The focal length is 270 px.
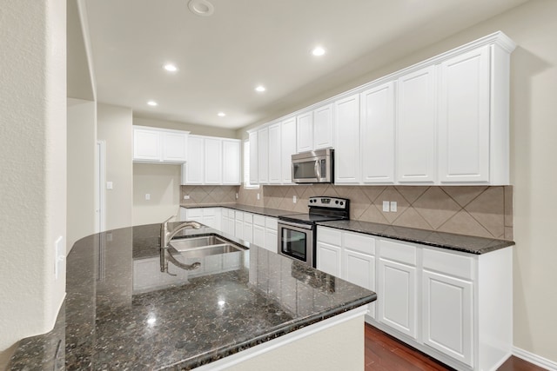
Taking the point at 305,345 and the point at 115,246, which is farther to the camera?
the point at 115,246

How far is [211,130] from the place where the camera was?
623 cm

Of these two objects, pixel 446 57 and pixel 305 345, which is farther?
pixel 446 57

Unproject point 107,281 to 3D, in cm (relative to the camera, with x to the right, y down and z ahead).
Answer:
(-76, 43, 120)

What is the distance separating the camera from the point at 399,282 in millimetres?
2293

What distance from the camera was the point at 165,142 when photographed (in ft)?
17.4

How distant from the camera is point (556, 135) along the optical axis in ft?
6.37

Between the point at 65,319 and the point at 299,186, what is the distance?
3851mm

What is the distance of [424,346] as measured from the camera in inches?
84.8

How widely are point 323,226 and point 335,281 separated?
1.88m

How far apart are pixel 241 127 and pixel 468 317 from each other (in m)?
5.42

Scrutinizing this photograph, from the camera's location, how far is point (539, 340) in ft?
6.56

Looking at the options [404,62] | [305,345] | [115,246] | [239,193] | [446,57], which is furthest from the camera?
[239,193]

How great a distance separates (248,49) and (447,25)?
184 cm

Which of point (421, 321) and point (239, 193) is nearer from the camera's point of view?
point (421, 321)

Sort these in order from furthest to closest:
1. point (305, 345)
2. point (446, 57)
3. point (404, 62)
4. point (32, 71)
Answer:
point (404, 62)
point (446, 57)
point (305, 345)
point (32, 71)

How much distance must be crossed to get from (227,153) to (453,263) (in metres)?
4.96

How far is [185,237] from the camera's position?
2281 millimetres

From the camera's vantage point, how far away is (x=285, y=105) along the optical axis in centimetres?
471

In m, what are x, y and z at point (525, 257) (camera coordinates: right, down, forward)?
(1.90, 0.56, 2.07)

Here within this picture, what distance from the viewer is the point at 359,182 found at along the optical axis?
121 inches

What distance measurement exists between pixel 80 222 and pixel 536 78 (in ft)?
14.7

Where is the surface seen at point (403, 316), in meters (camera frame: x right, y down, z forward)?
(1.06, 1.11, 2.27)
